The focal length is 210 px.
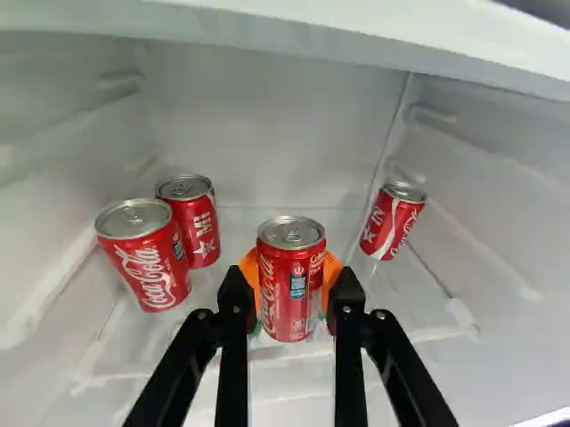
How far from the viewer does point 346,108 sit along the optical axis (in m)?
0.323

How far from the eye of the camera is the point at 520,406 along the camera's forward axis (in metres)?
0.194

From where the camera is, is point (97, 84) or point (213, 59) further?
point (213, 59)

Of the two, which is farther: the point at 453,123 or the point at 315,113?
the point at 315,113

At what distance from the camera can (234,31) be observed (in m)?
0.072

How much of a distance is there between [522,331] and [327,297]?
20.7 cm

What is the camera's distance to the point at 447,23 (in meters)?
0.068

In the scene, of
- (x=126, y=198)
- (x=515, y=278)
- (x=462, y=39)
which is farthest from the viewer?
(x=126, y=198)

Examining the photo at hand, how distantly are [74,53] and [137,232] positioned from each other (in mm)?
154

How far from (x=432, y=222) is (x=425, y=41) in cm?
27.8

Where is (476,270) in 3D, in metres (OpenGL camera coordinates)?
(0.208, -0.054, -0.238)

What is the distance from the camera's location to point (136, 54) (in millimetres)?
247

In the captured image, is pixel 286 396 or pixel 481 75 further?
pixel 286 396

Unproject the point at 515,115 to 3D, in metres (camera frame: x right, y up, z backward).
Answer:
(0.211, 0.103, -0.194)

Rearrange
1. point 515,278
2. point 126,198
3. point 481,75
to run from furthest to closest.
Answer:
point 126,198
point 515,278
point 481,75

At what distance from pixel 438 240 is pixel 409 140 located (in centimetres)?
16.3

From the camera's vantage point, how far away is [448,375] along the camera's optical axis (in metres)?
0.276

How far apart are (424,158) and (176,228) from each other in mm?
332

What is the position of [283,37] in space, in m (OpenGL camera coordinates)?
(-0.004, 0.066, -0.075)

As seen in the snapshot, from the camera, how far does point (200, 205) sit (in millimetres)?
214

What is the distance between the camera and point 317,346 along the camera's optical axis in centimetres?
20.4

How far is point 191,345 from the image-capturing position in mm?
104
